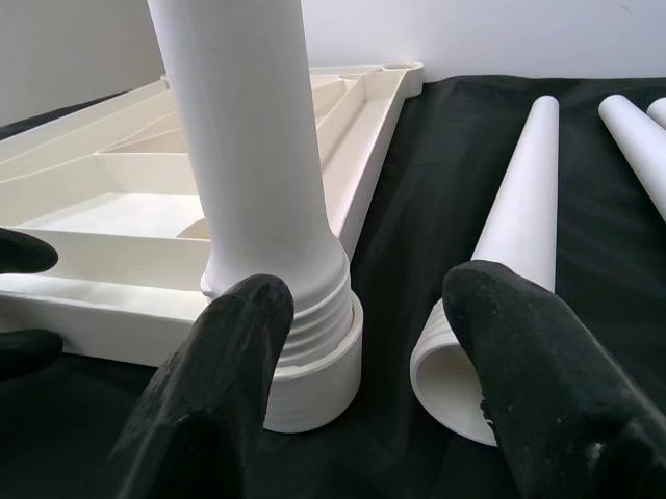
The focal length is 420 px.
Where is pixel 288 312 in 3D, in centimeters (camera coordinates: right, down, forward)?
(-1.1, 1.6, 10.1)

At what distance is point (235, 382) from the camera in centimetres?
6.3

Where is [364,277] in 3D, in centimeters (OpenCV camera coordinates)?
(1.8, 1.8, 23.4)

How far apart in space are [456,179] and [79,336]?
0.25 meters

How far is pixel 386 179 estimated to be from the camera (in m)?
0.33

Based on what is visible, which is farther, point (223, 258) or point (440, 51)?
point (440, 51)

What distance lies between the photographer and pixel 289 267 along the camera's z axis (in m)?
0.12

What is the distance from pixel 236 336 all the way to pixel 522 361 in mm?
46

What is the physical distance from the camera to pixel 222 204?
4.70 inches

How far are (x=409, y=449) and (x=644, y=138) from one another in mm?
256

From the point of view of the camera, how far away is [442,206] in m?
0.28

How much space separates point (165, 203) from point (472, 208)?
23.4cm

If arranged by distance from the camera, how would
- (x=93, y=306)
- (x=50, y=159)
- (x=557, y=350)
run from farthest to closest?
1. (x=50, y=159)
2. (x=93, y=306)
3. (x=557, y=350)

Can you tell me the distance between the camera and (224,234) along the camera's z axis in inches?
4.79

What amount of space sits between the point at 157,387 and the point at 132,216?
295mm

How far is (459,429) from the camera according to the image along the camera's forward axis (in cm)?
14.6

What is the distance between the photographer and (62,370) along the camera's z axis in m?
0.20

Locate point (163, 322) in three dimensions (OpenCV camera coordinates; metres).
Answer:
(-0.068, 0.031, 0.168)

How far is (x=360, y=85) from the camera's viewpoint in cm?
46.7

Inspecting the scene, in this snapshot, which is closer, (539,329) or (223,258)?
(539,329)

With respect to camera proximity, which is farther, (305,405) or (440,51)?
(440,51)

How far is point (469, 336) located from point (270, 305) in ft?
0.14

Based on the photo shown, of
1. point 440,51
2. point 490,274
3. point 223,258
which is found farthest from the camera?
point 440,51
